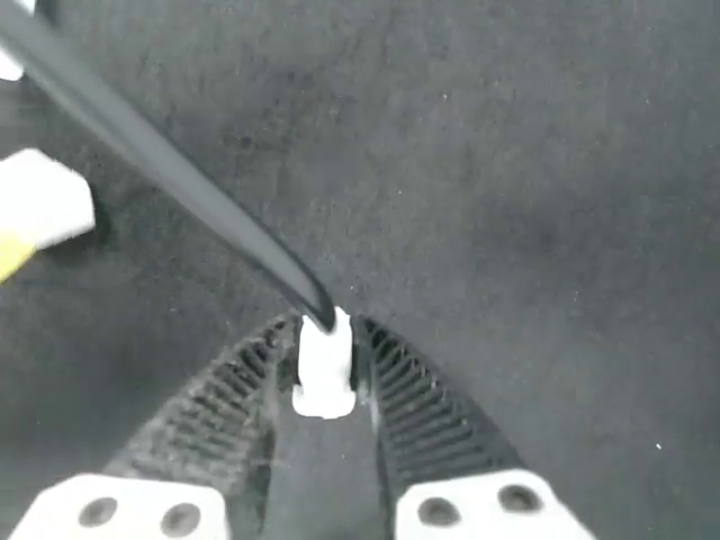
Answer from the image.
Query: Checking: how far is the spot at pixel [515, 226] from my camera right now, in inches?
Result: Around 8.5 in.
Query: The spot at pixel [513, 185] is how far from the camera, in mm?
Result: Around 215 mm.
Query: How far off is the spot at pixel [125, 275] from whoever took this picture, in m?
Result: Around 0.220 m.
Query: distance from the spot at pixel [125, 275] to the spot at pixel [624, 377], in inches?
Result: Around 8.7 in.
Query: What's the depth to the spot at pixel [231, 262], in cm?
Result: Around 21.9 cm.
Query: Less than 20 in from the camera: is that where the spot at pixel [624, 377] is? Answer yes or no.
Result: Yes.
